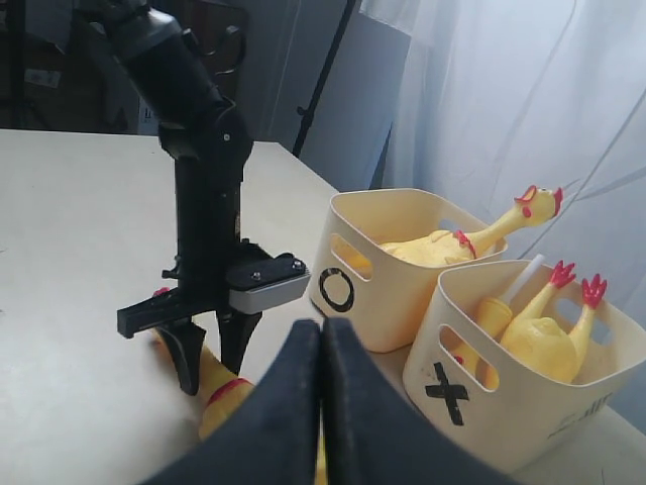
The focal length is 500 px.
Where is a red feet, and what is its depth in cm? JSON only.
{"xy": [593, 290], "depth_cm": 62.6}
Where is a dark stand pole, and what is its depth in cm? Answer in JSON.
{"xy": [308, 113], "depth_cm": 128.5}
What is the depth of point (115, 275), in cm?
61.2
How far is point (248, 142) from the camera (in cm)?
38.2
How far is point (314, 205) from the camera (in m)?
0.95
